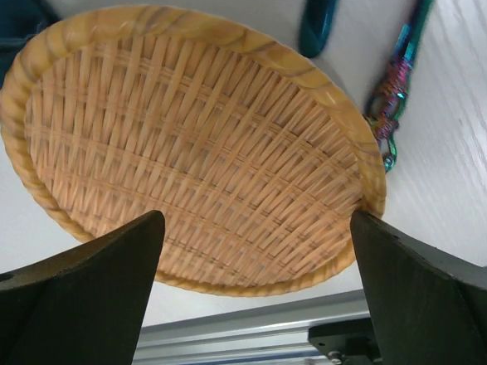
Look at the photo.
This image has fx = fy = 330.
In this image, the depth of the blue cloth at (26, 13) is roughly 12.7 cm.
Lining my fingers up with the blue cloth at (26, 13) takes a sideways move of 9.0 cm to the left.
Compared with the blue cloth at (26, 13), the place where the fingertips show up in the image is lower.
